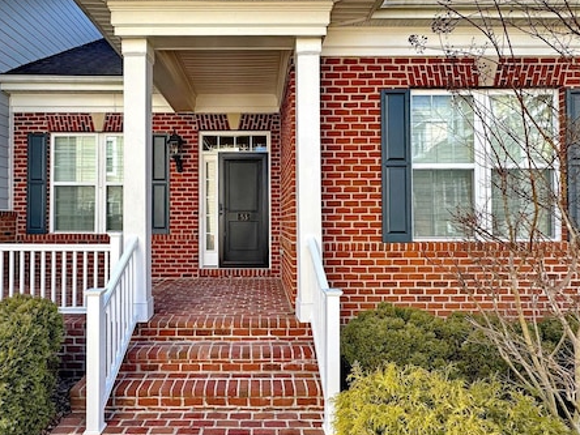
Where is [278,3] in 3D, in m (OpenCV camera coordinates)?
(-0.10, -2.03, 4.40)

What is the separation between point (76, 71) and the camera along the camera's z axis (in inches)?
296

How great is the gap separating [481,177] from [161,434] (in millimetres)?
3877

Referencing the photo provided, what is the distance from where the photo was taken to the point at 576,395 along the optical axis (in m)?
2.58

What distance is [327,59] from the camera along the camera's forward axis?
4.90m

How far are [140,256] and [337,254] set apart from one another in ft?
6.42

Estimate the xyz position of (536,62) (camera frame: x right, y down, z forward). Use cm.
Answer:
(263, -166, 490)

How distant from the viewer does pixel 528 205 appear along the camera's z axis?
4.91 meters

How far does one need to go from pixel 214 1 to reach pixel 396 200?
264 centimetres

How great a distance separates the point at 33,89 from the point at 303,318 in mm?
5767

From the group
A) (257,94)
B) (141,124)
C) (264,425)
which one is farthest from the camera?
(257,94)

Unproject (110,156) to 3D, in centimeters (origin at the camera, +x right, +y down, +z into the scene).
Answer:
(-289, -99, 759)

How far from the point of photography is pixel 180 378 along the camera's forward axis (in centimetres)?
403

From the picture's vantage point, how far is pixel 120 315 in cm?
406

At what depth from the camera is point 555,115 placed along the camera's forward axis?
15.2 feet

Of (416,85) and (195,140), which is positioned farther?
(195,140)

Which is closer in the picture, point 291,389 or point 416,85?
point 291,389

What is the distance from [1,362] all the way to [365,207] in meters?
3.39

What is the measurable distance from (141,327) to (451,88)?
12.1 feet

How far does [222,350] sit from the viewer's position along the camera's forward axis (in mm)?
4214

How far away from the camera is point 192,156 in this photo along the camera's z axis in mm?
7660

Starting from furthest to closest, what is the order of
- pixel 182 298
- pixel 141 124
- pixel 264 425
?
pixel 182 298
pixel 141 124
pixel 264 425

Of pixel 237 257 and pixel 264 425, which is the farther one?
pixel 237 257
